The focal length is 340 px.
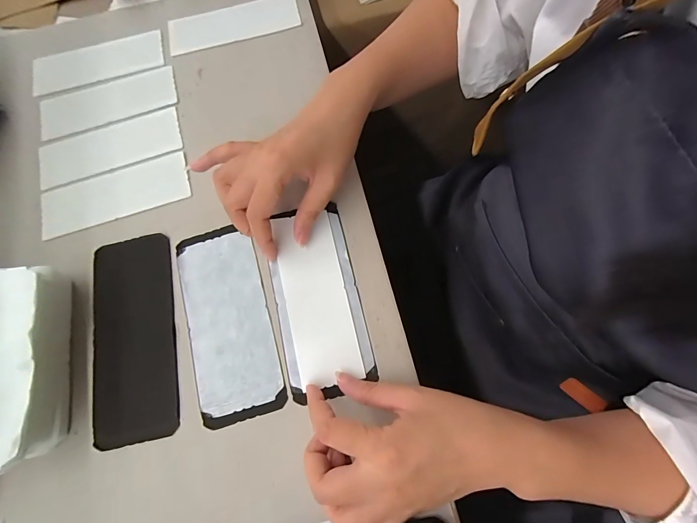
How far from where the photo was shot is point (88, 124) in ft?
1.16

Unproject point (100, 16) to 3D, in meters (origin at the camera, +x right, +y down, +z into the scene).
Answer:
(-0.283, -0.278, 0.387)

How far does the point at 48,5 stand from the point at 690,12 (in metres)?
0.59

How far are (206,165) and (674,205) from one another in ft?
1.07

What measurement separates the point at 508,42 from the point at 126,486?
48.8 cm

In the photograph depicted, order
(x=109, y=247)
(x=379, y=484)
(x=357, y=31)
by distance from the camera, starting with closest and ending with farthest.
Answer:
1. (x=379, y=484)
2. (x=109, y=247)
3. (x=357, y=31)

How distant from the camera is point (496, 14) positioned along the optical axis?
293mm

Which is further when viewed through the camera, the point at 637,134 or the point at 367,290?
the point at 367,290

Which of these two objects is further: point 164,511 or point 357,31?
point 357,31

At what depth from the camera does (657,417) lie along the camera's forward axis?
229 millimetres

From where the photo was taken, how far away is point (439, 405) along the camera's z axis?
23.0cm

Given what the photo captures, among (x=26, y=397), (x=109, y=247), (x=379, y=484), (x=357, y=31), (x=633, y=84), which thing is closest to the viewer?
(x=633, y=84)

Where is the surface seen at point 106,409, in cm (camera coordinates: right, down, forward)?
(-19.8, 12.0, 27.8)

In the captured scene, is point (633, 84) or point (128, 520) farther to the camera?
point (128, 520)

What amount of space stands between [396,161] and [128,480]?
55.5cm

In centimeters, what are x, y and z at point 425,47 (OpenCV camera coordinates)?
(7.0, -19.5, 31.0)

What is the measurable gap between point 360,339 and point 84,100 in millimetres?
378

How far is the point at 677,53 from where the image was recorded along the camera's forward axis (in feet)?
0.52

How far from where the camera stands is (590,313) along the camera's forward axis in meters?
0.24

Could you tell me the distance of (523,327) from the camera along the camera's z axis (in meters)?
0.34

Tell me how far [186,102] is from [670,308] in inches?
17.07

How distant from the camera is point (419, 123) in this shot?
604 mm

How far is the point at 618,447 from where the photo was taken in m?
0.23
